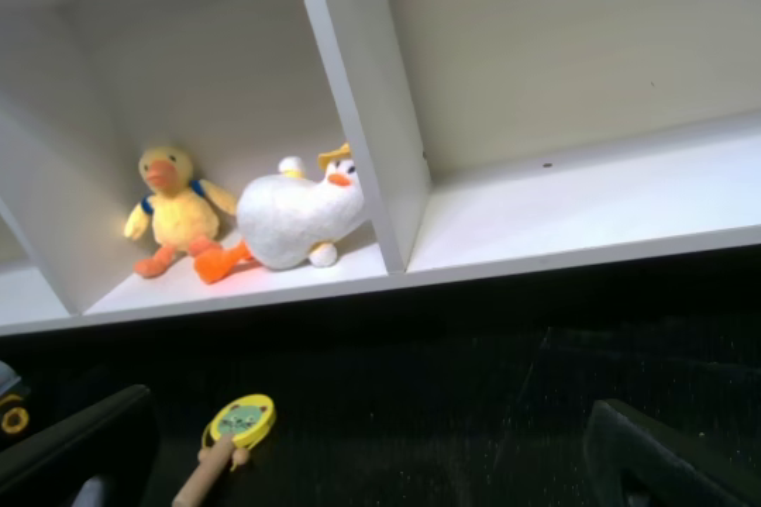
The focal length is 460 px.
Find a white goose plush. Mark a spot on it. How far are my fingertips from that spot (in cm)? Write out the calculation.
Where the fingertips would meet: at (379, 399), depth ~ 9.9 cm
White goose plush: at (298, 213), depth ~ 35.1 cm
Ahead = object depth - fingertip depth = 35.1 - 9.9 = 25.2 cm
Right of the fingertips ~ -6.1 cm
Down from the fingertips ~ -6.4 cm
Distance = sqrt(ahead**2 + right**2 + down**2) = sqrt(25.2**2 + (-6.1)**2 + (-6.4)**2) = 26.7 cm
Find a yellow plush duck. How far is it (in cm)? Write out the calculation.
Pixel: (178, 211)
Edges: (170, 265), (192, 162)
Span in pixels = sqrt((192 - 170)**2 + (265 - 162)**2) = 105 px
Real span ~ 10.9 cm
Depth = focal length * real span / span in pixels = 460 * 10.9 / 105 = 47.8 cm
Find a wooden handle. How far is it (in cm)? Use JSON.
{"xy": [213, 465], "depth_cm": 31.3}
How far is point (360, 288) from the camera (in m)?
0.341
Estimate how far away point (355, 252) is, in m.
0.373
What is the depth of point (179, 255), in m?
0.476
